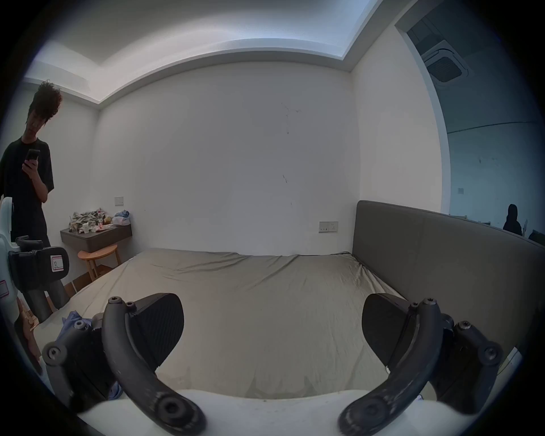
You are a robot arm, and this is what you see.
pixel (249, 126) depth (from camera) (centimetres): 120.4
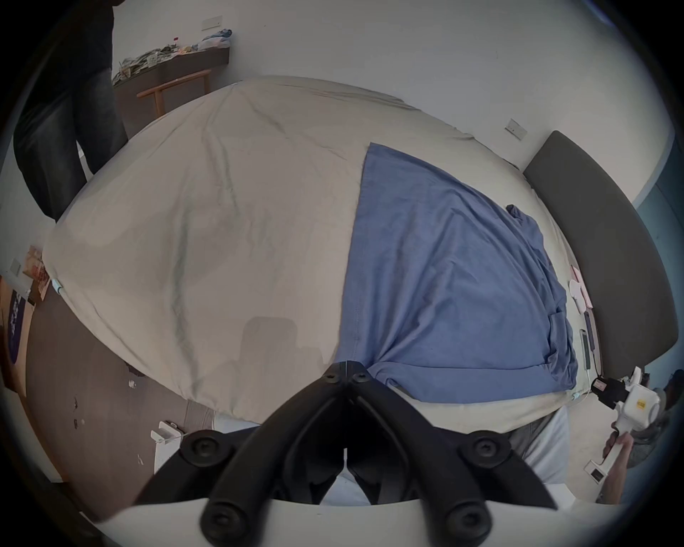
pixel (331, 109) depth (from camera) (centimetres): 54.6
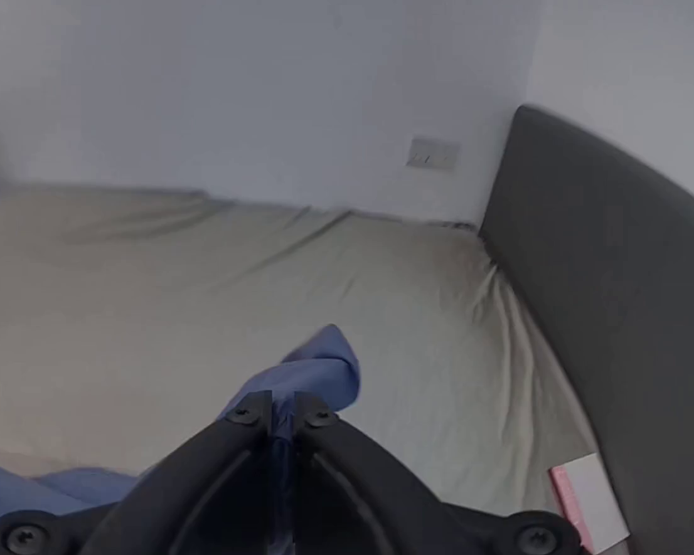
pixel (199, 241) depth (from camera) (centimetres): 97.6
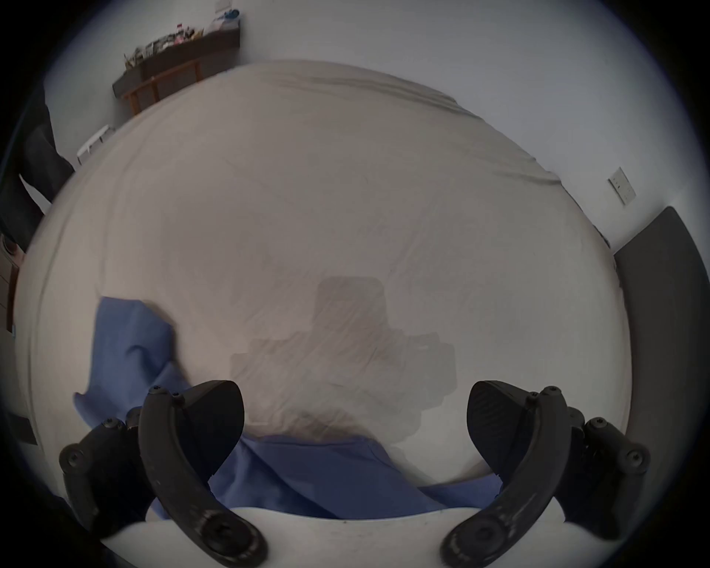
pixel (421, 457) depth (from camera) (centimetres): 12.0
